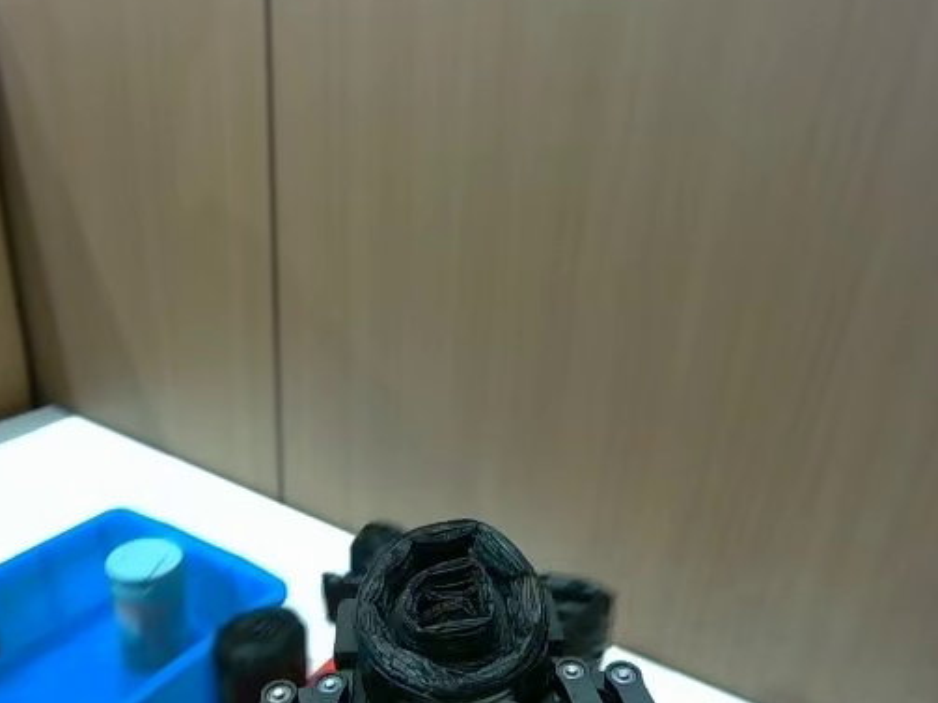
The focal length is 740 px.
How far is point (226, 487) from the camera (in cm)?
74.4
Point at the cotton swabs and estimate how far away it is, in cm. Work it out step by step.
Pixel: (142, 597)
Edges: (116, 611), (185, 597)
Size in pixels = √((185 - 116)² + (611 - 597)²) = 70 px
Actual size ≈ 4.5 cm
Depth = focal length × actual size / size in pixels = 740 × 4.5 / 70 = 47.6 cm
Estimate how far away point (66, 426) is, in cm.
84.4
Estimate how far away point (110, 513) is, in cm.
55.6
